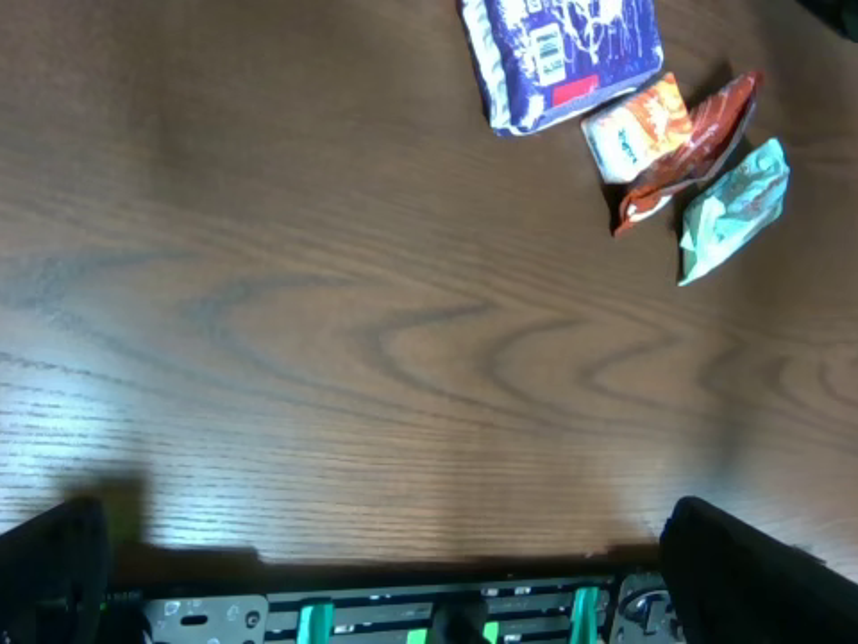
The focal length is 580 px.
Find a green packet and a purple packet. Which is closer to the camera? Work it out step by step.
Green packet: at (739, 206), depth ≈ 49.4 cm
Purple packet: at (567, 52), depth ≈ 37.0 cm
Depths: 37.0 < 49.4
Closer: purple packet
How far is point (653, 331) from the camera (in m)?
0.509
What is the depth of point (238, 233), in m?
0.354
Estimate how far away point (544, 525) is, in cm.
48.4
